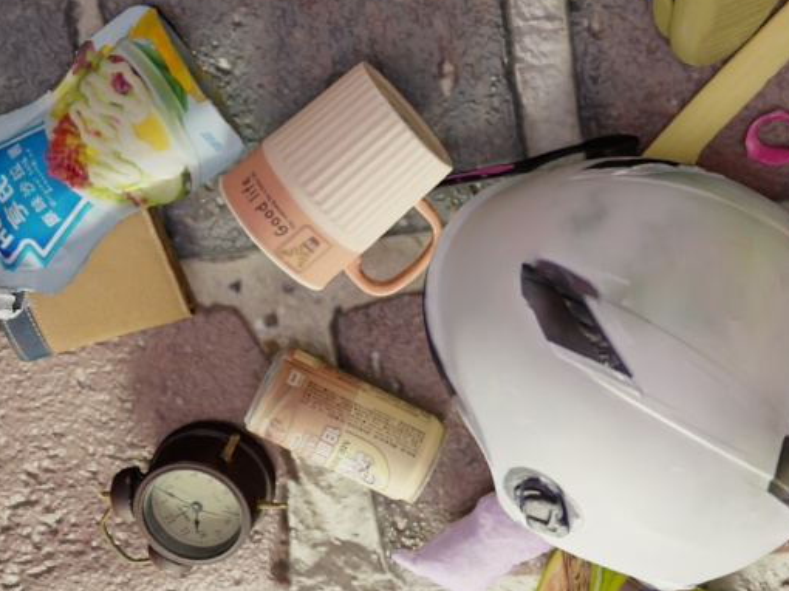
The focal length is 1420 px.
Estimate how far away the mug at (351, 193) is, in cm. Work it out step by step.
Edges: (270, 261), (432, 130)
Real span ≈ 11.8 cm
Span in pixels = sqrt((432 - 270)^2 + (261 - 130)^2) = 208 px
Depth = focal length * real span / span in pixels = 1420 * 11.8 / 208 = 80.6 cm
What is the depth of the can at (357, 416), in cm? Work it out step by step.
Edges: (260, 384), (434, 469)
Real span ≈ 12.0 cm
Span in pixels = sqrt((434 - 260)^2 + (469 - 384)^2) = 194 px
Depth = focal length * real span / span in pixels = 1420 * 12.0 / 194 = 87.8 cm
